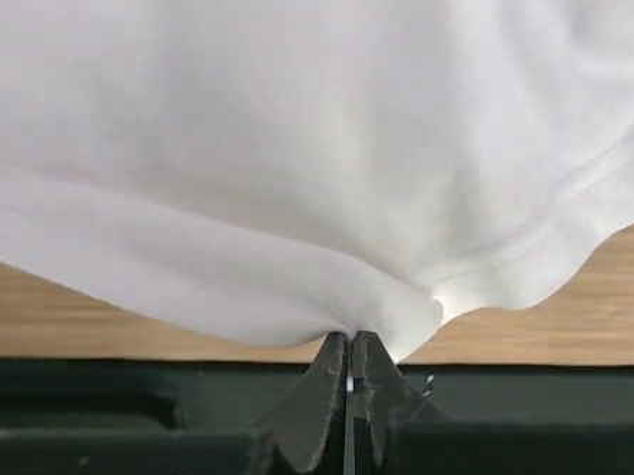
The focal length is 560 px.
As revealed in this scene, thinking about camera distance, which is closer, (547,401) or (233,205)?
(233,205)

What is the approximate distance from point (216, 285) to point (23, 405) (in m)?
0.086

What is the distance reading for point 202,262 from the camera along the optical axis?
15.6cm

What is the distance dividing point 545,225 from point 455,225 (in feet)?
0.080

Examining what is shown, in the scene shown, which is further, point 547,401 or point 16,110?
point 547,401

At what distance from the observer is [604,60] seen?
12.4 cm

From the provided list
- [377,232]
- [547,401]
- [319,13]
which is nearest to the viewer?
[319,13]

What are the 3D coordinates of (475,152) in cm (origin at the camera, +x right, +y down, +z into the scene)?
(3.9, -2.1, 13.7)

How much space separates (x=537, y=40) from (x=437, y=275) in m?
0.065

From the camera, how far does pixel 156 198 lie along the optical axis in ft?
0.495

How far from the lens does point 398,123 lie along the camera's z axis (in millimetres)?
137

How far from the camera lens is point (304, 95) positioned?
0.442ft

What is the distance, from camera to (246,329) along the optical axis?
0.163 metres

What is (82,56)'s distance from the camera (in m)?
0.134

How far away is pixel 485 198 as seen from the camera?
14.3 centimetres

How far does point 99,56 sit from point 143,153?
0.024 meters

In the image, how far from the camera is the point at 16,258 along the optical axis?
16.0 centimetres

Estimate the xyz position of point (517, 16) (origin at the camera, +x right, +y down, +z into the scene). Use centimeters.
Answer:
(4.4, -4.9, 12.3)

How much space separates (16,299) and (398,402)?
12.7 cm

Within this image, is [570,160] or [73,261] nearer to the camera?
[570,160]

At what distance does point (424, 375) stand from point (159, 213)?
9.5cm

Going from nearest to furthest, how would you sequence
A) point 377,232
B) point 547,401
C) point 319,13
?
point 319,13, point 377,232, point 547,401

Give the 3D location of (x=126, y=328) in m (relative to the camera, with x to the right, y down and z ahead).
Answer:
(-0.057, 0.028, 0.174)
